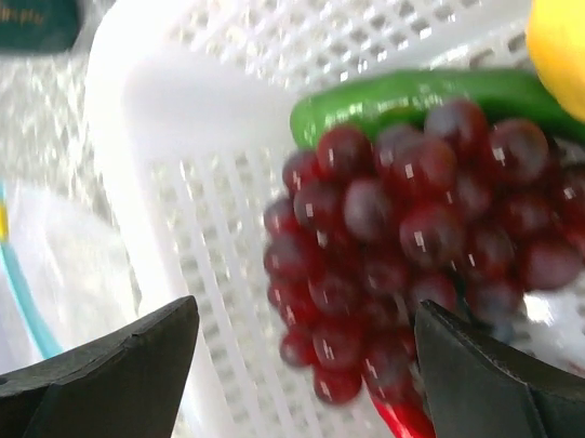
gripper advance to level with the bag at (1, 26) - 23.3 cm
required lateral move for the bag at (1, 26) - left
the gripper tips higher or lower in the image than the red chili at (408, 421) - higher
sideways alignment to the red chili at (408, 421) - right: 4.9 cm
